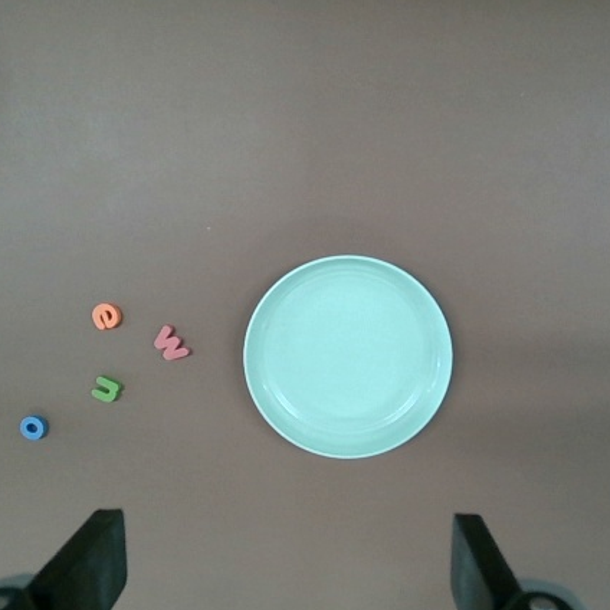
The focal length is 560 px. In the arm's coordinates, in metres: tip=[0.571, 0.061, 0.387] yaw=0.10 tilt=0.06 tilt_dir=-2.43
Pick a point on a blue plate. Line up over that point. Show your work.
Blue plate: pixel (347, 346)
Where the gripper would land: (333, 326)
Gap right in the image ≈ 0.014 m
Gap up in the image ≈ -0.020 m
Image right, in the arm's axes = (cos(yaw), sin(yaw)) = (cos(0.10), sin(0.10)) = (0.995, 0.100)
Image up, in the arm's axes = (-sin(yaw), cos(yaw)) = (-0.100, 0.995)
Move = gap right × image right + gap up × image up = 0.014 × (0.995, 0.100) + (-0.020) × (-0.100, 0.995) = (0.016, -0.019) m
New position = tip + move = (0.571, 0.061) + (0.016, -0.019) = (0.587, 0.042) m
Length of the move = √(0.016² + (-0.019)²) = 0.025 m
Lined up to begin with (within 0.02 m)? 0.025 ≥ 0.02, so no
